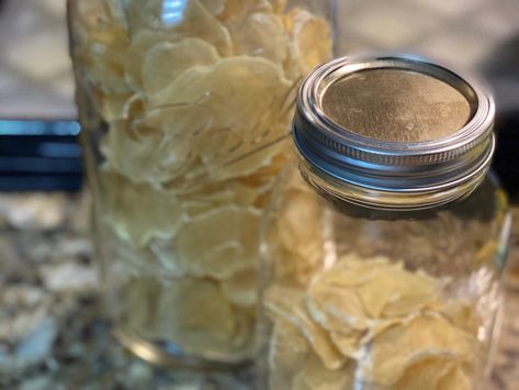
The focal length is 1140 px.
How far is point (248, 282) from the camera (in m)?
0.615
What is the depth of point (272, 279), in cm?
58.9
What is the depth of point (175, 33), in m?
0.548
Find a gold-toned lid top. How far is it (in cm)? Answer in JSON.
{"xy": [396, 106], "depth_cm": 50.5}
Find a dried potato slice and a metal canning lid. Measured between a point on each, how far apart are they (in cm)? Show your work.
Dried potato slice: pixel (233, 111), depth ≈ 55.7 cm
Metal canning lid: pixel (394, 131), depth ≈ 49.0 cm
Difference across the image ≈ 7.2 cm
Depth difference = 55.7 − 49.0 = 6.7 cm
Distance = √(difference across the image² + depth difference²) = √(7.2² + 6.7²) = 9.8 cm
